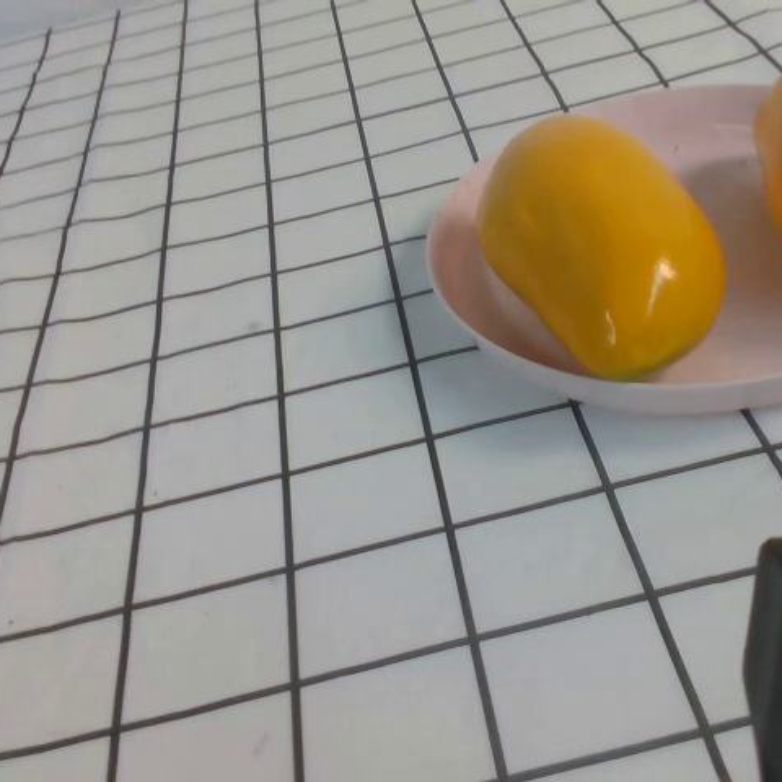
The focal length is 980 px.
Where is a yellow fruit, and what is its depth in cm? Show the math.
Position in the image: (592, 232)
Edges: (532, 309), (674, 177)
Size in pixels = sqrt((674 - 532)^2 + (309 - 177)^2) = 194 px
Actual size: about 6.0 cm
Depth = focal length * actual size / size in pixels = 980 * 6.0 / 194 = 30.3 cm
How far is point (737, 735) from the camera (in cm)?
22.5
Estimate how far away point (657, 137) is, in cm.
40.9
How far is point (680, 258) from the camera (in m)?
0.282
